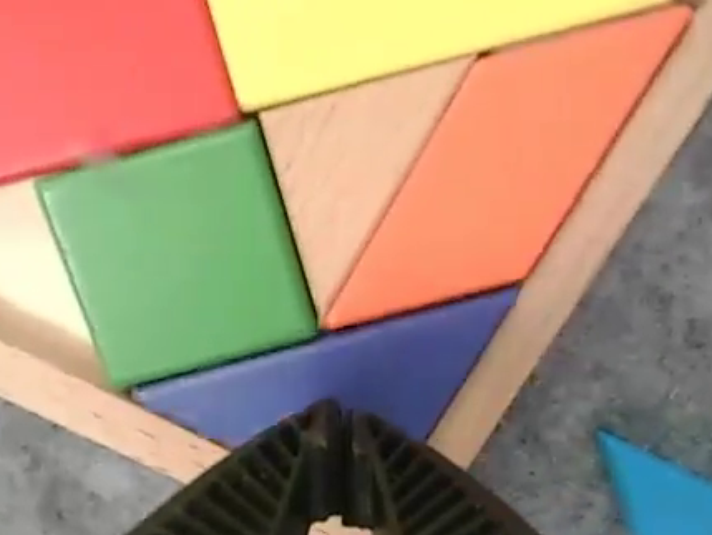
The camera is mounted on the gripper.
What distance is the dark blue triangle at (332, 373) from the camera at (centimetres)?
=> 12.5
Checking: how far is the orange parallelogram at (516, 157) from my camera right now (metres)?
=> 0.119
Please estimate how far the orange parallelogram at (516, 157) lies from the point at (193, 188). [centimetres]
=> 5.1
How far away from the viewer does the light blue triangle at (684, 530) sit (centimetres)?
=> 13.1
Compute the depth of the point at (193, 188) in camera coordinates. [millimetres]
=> 118
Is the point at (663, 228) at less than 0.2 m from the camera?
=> yes
